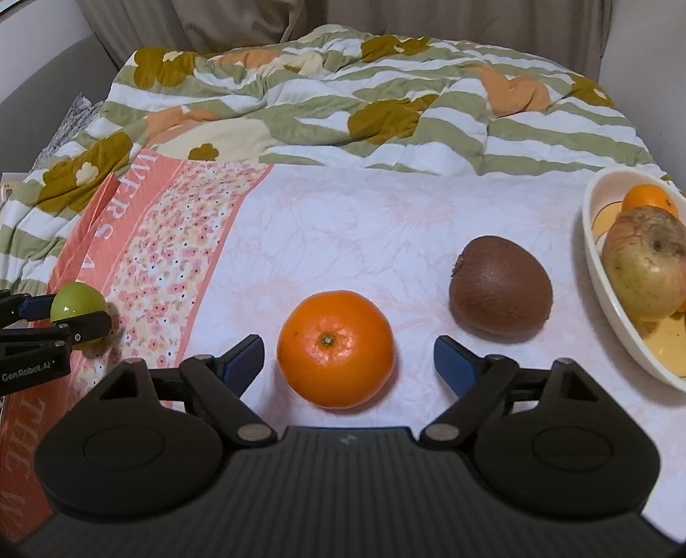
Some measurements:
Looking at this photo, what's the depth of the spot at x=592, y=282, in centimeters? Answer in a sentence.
In this image, the depth of the spot at x=592, y=282 is roughly 16.3 cm.
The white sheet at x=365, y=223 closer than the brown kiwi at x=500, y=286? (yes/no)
no
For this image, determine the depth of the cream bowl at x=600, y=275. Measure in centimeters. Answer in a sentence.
The distance from the camera to the cream bowl at x=600, y=275 is 14.5 cm.
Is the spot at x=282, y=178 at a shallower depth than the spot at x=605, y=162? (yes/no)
yes
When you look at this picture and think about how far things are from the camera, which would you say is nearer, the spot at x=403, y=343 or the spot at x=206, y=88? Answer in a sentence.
In the comparison between the spot at x=403, y=343 and the spot at x=206, y=88, the closer to the camera is the spot at x=403, y=343.
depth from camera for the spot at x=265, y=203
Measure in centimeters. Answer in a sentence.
The spot at x=265, y=203 has a depth from the camera of 25.4 cm.
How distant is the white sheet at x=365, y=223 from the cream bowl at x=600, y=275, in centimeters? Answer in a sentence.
The vector from the cream bowl at x=600, y=275 to the white sheet at x=365, y=223 has a length of 16.5 cm.
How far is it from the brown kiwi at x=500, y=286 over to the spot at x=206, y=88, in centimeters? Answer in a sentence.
A string stretched from the brown kiwi at x=500, y=286 to the spot at x=206, y=88 would measure 88.9 cm.
